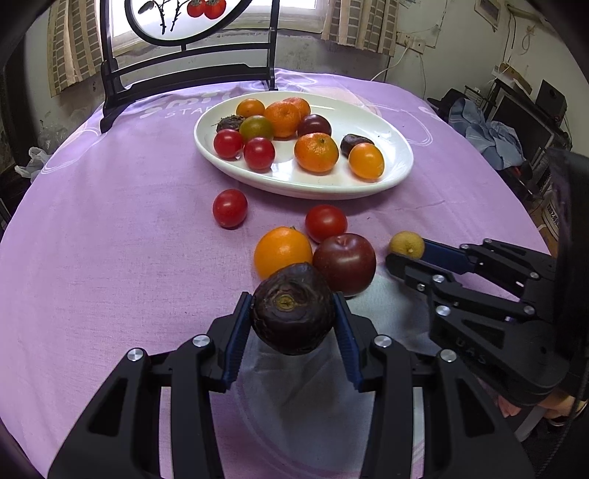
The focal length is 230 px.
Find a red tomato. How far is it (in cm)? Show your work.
Pixel: (230, 206)
Edge pixels: (212, 208), (247, 208)
Apparent size = 247 − 212 = 35 px
True size ≈ 2.6 cm
Depth = focal length × true size ÷ apparent size = 230 × 2.6 ÷ 35 = 17.1 cm
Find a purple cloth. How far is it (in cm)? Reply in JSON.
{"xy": [115, 255], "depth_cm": 14.9}
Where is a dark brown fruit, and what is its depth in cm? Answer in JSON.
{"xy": [293, 310], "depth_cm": 10.2}
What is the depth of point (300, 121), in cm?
23.2
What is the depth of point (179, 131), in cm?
26.0
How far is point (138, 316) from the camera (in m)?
0.126
